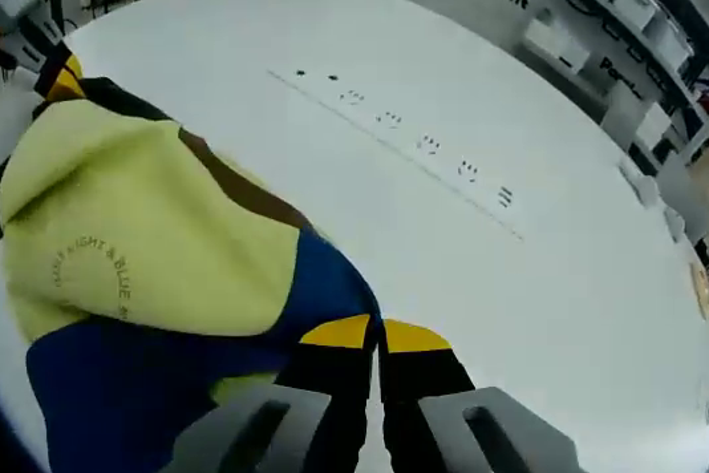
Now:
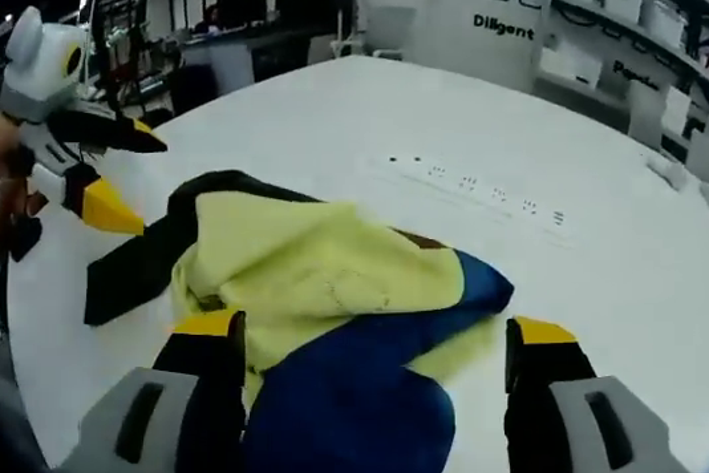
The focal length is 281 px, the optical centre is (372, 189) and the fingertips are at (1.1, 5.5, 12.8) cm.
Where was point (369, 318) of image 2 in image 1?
[108, 319]
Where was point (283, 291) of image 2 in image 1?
[29, 250]
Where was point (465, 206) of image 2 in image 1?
[377, 149]
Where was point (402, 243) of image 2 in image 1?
[217, 204]
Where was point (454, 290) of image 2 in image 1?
[267, 304]
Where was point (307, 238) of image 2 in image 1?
[85, 173]
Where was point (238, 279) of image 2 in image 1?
[22, 221]
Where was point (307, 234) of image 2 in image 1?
[82, 167]
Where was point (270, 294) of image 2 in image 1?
[24, 250]
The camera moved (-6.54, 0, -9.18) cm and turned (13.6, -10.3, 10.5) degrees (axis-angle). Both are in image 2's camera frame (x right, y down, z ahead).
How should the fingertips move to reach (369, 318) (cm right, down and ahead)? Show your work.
Match in image 1: (108, 319)
Lens distortion: too large to triangulate
Estimated depth ≈ 15.2 cm
Right of the camera ≈ -0.1 cm
Down from the camera ≈ 7.5 cm
Offset = (right, down, depth) − fingertips = (-0.1, 7.5, 15.2) − (1.1, 5.5, 12.8) = (-1.2, 2.0, 2.4) cm
Would the fingertips close on that exact spot? no
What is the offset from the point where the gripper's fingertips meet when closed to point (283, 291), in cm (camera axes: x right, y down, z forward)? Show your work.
Match in image 1: (29, 250)
Lens distortion: too large to triangulate
Estimated depth ≈ 14.3 cm
Right of the camera ≈ -4.9 cm
Down from the camera ≈ 5.7 cm
Offset = (right, down, depth) − fingertips = (-4.9, 5.7, 14.3) − (1.1, 5.5, 12.8) = (-6.0, 0.2, 1.5) cm
Would the fingertips close on that exact spot? no
